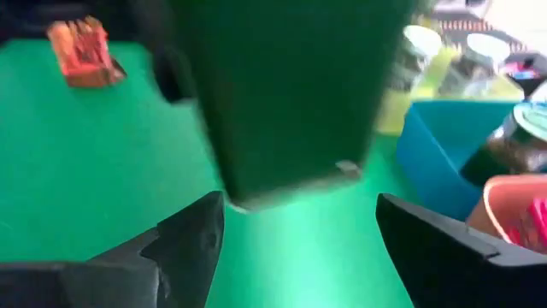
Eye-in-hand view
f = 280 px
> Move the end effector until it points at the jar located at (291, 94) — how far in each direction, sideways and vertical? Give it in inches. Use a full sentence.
Pointing the fingers straight at the jar located at (291, 94) calls for a shift of 0.3in to the left and 1.9in up.
